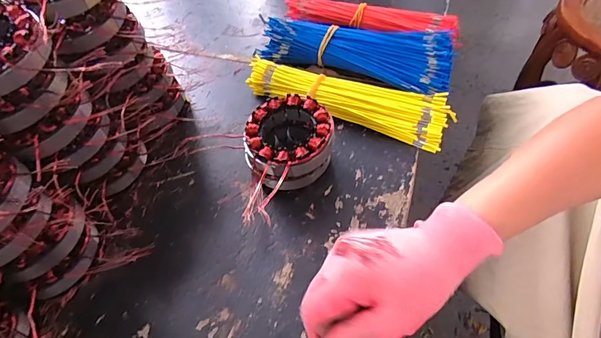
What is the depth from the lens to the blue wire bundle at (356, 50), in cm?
51.6
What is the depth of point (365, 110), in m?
0.463
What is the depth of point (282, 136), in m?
0.380
